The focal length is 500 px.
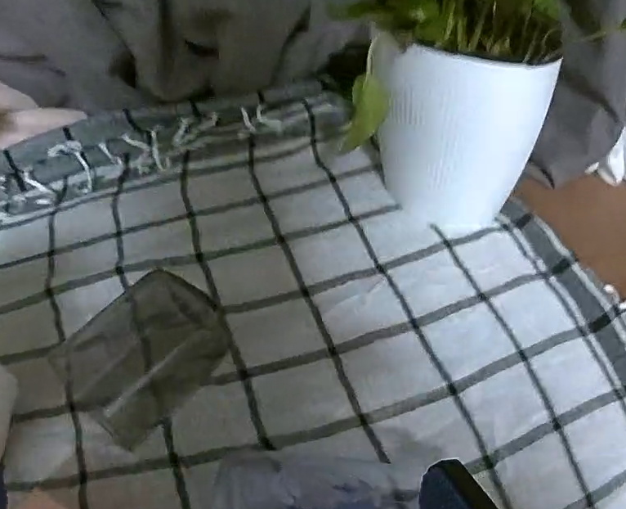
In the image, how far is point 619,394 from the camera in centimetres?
29.2

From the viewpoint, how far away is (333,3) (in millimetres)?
460

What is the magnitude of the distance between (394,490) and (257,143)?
344mm

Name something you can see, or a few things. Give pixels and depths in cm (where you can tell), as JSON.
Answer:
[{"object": "green plant", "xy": [462, 141], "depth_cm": 32.7}, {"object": "smoky grey faceted glass", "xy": [142, 368]}, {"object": "grey-and-white checked cloth", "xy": [409, 331], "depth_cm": 32.8}]

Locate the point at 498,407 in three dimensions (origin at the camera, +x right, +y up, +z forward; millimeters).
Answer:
(118, -90, 289)

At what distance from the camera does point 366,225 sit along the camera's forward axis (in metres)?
0.396

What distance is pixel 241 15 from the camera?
366 millimetres

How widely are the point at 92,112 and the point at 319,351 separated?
309 mm

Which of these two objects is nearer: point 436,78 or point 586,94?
point 436,78

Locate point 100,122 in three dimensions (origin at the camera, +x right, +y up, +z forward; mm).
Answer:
(-192, 128, 430)

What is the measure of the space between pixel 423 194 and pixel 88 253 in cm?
26.9

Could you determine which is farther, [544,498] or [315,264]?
[315,264]

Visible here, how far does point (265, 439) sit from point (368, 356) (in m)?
0.084

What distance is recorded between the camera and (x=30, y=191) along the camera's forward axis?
417 mm

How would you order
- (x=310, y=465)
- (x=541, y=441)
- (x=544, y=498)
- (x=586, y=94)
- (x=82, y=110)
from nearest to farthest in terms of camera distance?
(x=310, y=465) → (x=544, y=498) → (x=541, y=441) → (x=586, y=94) → (x=82, y=110)

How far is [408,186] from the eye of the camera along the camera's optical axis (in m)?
0.388

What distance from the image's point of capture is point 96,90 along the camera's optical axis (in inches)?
16.08

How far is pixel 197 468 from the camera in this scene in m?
0.260
